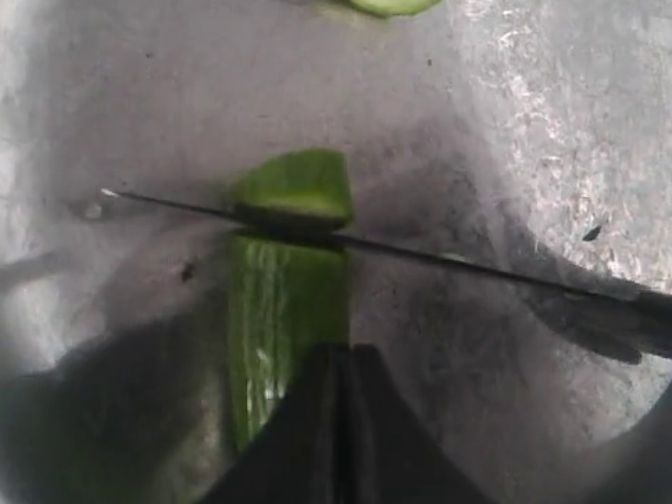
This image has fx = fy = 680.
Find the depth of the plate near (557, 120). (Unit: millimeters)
Estimated at 186 millimeters.
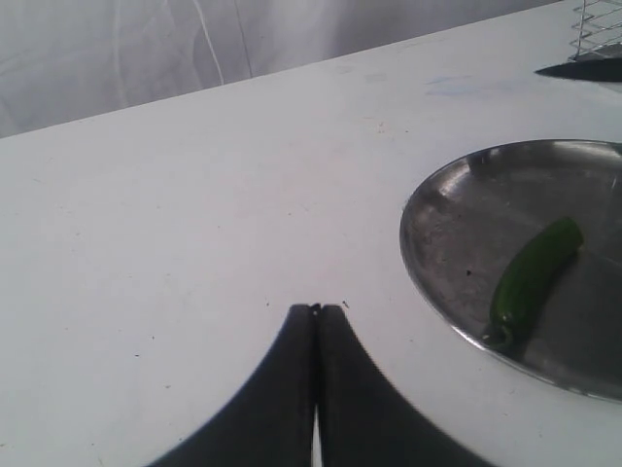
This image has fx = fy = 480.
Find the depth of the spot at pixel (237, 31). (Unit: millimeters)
Estimated at 742 millimeters.
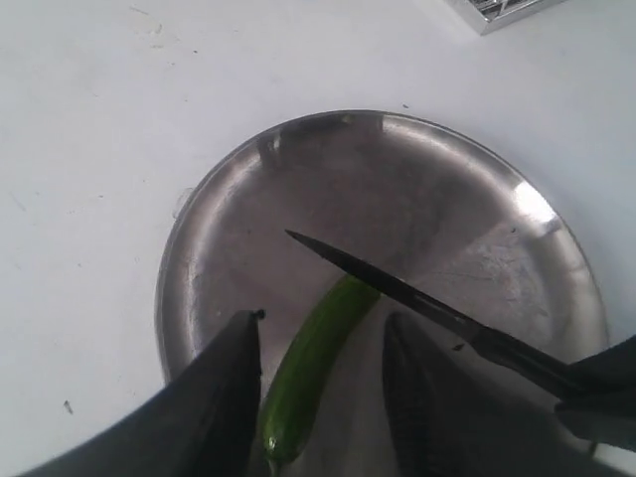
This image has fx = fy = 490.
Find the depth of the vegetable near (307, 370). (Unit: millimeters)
Estimated at 255 millimeters.
